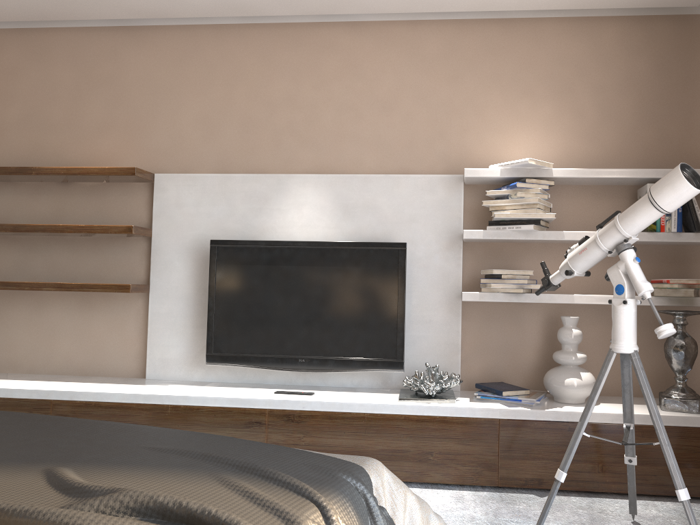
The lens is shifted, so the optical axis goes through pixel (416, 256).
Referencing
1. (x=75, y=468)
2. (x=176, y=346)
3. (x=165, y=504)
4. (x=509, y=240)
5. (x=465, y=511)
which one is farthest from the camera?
(x=176, y=346)

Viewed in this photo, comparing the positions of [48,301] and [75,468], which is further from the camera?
[48,301]

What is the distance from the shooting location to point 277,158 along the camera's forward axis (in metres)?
3.51

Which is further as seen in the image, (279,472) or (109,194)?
(109,194)

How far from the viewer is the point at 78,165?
143 inches

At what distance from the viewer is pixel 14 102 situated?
3.69m

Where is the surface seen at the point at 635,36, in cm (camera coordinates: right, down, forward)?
(122, -123, 336)

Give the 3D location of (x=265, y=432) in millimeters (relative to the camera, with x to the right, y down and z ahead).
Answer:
(-747, 871, 2980)

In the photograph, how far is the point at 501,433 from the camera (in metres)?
2.87

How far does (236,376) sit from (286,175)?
1.18 m

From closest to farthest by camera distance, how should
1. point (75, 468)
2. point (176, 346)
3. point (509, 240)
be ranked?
1. point (75, 468)
2. point (509, 240)
3. point (176, 346)

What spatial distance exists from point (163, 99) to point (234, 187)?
719 millimetres

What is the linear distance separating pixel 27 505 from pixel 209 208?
282 centimetres

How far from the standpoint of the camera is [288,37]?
3546 mm

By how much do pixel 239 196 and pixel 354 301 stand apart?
935 millimetres

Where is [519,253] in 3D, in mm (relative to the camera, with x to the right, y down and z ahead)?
(575, -18, 3355)

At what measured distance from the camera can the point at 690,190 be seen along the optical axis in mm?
2015

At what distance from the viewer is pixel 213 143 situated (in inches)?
140

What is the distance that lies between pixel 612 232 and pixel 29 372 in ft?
11.2

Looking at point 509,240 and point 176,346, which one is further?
point 176,346

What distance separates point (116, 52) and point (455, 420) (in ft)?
9.67

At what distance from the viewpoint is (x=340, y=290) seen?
10.7ft

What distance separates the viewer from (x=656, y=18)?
132 inches
